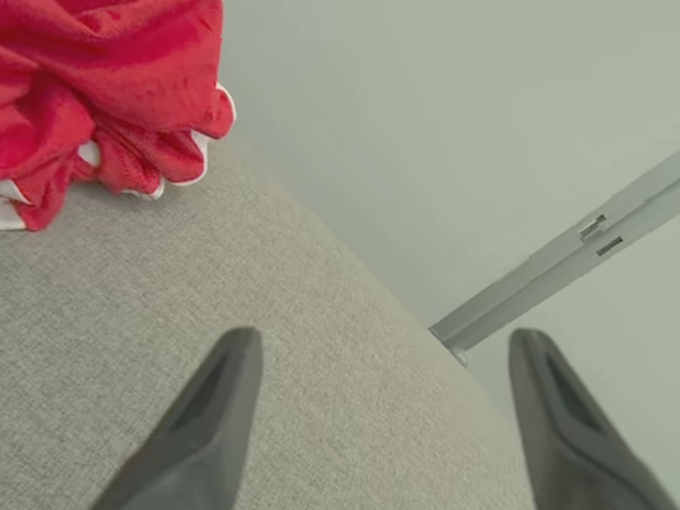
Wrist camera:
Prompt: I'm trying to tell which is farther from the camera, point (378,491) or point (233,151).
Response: Point (233,151).

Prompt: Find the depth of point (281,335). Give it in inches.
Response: 13.0 in.

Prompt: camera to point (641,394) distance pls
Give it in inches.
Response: 33.3 in.

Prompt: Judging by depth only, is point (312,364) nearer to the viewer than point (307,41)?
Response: Yes.

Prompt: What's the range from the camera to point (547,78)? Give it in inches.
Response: 27.7 in.

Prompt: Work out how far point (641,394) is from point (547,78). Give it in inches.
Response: 18.0 in.

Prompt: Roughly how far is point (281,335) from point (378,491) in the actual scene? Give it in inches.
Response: 3.7 in.

